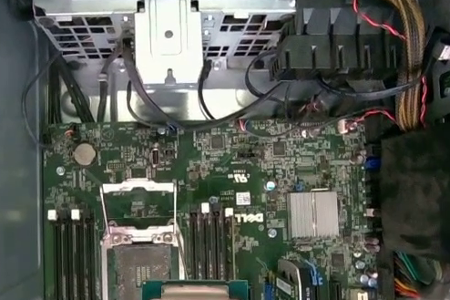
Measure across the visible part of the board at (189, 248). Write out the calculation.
Real size ~ 30.0 cm
Edges: (43, 250), (366, 246)
Apparent size = sqrt((366 - 43)**2 + (250 - 246)**2) = 323 px
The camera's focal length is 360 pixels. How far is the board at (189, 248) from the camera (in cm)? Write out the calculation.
Depth = focal length * real size / apparent size = 360 * 30.0 / 323 = 33.4 cm
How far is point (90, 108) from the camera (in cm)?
35.5
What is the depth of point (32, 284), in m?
0.305
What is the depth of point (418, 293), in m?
0.291
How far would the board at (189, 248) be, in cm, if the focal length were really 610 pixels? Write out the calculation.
Depth = focal length * real size / apparent size = 610 * 30.0 / 323 = 56.7 cm
